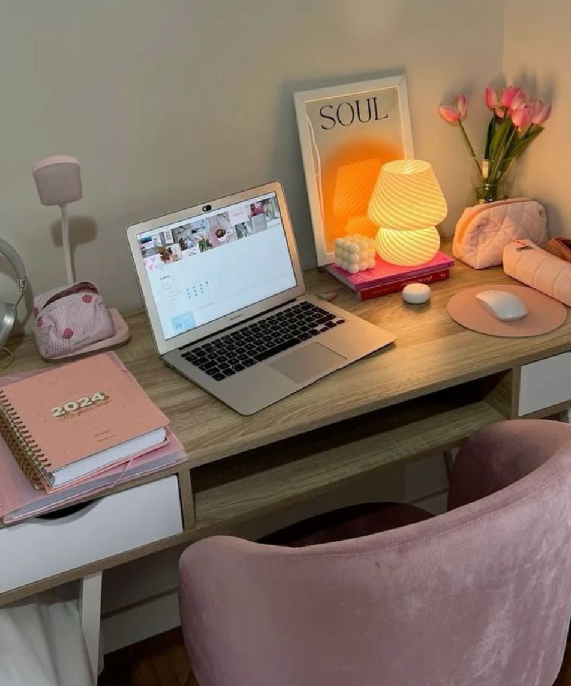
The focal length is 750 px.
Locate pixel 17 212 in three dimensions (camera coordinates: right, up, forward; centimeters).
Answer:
(-48, 23, 135)

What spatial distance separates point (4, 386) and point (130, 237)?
310mm

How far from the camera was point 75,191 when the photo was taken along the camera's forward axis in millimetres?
1244

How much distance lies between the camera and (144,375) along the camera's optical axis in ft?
4.17

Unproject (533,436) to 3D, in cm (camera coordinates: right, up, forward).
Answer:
(34, -13, 103)

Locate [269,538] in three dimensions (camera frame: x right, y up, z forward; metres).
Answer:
(-0.03, -0.34, 1.32)

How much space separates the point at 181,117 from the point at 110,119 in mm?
133

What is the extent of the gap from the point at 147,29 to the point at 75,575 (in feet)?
3.01

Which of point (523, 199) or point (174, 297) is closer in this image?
point (174, 297)

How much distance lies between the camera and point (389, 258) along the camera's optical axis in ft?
5.04

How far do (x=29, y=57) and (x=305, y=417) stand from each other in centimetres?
76

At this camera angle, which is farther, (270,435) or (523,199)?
(523,199)

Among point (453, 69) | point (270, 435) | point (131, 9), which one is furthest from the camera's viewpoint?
point (453, 69)

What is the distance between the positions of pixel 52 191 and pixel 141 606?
99cm

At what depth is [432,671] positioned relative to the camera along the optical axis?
852mm

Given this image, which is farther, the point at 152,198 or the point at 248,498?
the point at 152,198

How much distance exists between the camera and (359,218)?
1607mm

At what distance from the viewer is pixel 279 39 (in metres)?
1.43

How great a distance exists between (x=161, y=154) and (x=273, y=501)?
0.68 m

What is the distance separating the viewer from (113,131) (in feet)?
4.47

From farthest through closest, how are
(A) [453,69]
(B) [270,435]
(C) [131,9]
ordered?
1. (A) [453,69]
2. (C) [131,9]
3. (B) [270,435]

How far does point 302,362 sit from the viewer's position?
1256 millimetres

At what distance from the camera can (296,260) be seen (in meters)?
1.45
